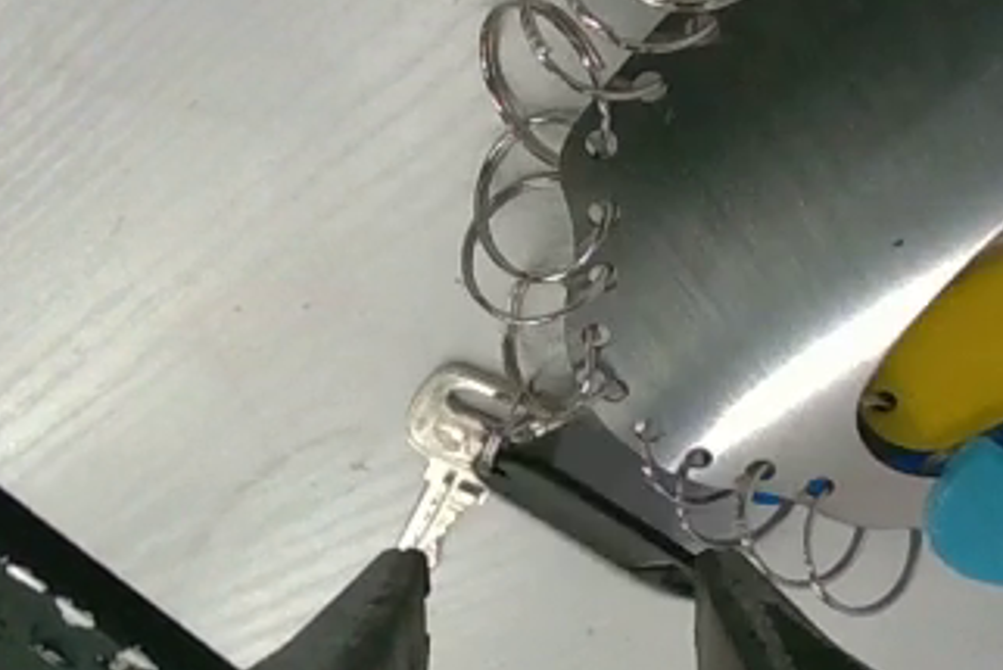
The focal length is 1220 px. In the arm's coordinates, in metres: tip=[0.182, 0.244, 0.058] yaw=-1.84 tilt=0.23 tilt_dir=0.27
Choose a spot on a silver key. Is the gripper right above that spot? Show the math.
Silver key: pixel (450, 431)
Going straight down, the gripper lands at: (598, 366)
Offset right in the picture ≈ -0.026 m
Offset up in the picture ≈ -0.023 m
Picture right, in the arm's axes = (cos(yaw), sin(yaw)) = (cos(-1.84), sin(-1.84)) = (-0.266, -0.964)
Picture up, in the arm's axes = (-sin(yaw), cos(yaw)) = (0.964, -0.266)
Move = offset right · picture right + offset up · picture up = -0.026 · (-0.266, -0.964) + (-0.023) · (0.964, -0.266) = (-0.015, 0.031) m
New position = tip + move = (0.182, 0.244) + (-0.015, 0.031) = (0.167, 0.275) m
Distance to move = √((-0.015)² + 0.031²) = 0.034 m
Lined up (within 0.02 m)? 0.034 ≥ 0.02, so no
